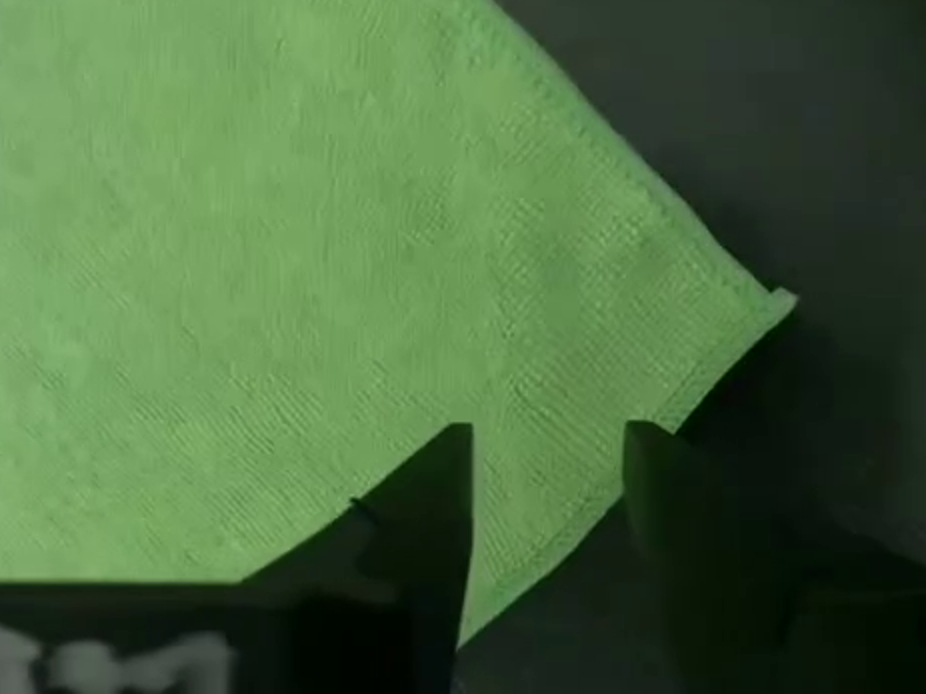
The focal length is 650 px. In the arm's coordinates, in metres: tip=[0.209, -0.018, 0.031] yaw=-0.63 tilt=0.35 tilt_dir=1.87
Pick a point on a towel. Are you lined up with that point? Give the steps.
Towel: at (263, 231)
Where the gripper would land: (579, 396)
Gap right in the image ≈ -0.077 m
Gap up in the image ≈ 0.036 m
Image right, in the arm's axes = (cos(yaw), sin(yaw)) = (cos(-0.63), sin(-0.63)) = (0.808, -0.589)
Image up, in the arm's axes = (-sin(yaw), cos(yaw)) = (0.589, 0.808)
Move = gap right × image right + gap up × image up = -0.077 × (0.808, -0.589) + 0.036 × (0.589, 0.808) = (-0.041, 0.074) m
Goal = tip + move = (0.209, -0.018) + (-0.041, 0.074) = (0.168, 0.056) m
Length of the move = √((-0.041)² + 0.074²) = 0.085 m
Lined up (within 0.02 m)? 0.085 ≥ 0.02, so no
